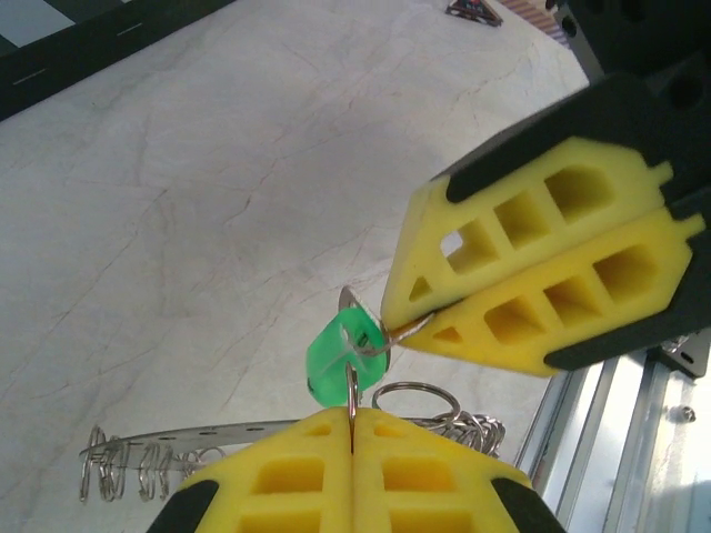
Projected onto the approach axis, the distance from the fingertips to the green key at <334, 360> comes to 0.022m.
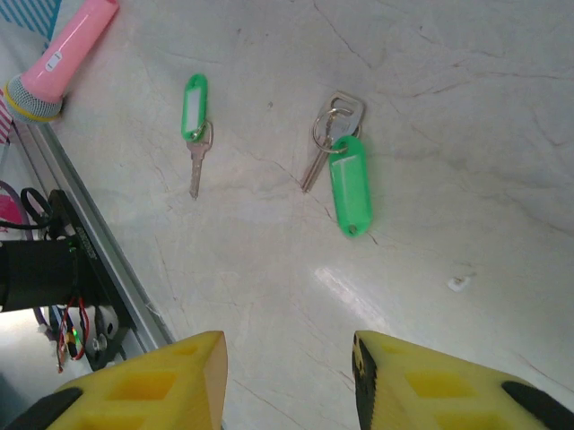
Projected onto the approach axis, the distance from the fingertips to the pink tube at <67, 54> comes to 0.308m.
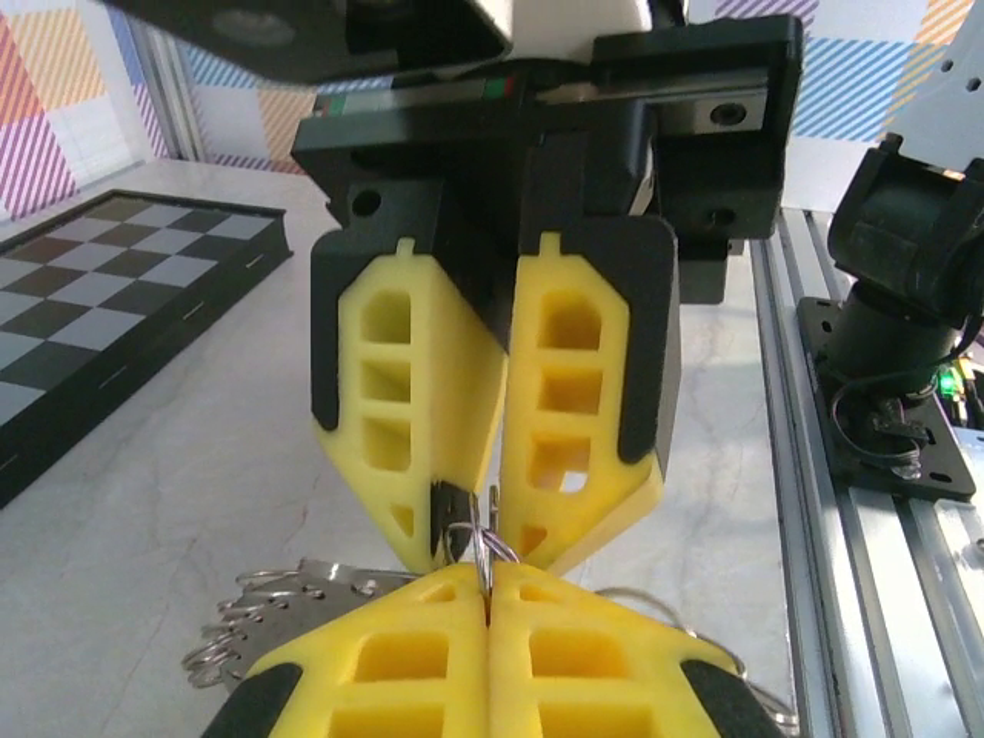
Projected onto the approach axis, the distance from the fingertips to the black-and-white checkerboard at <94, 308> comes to 0.304m.
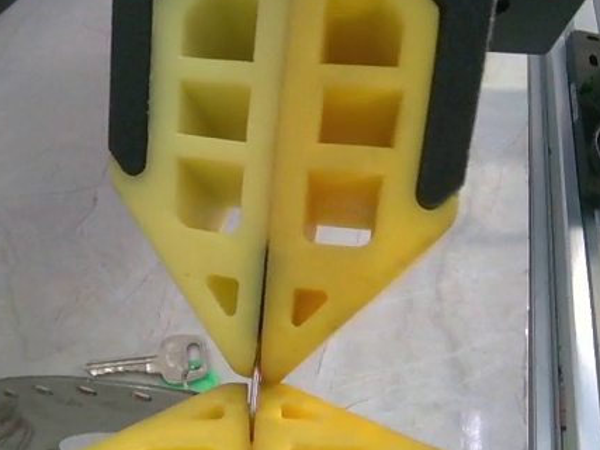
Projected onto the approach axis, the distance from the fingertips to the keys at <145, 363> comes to 0.123m.
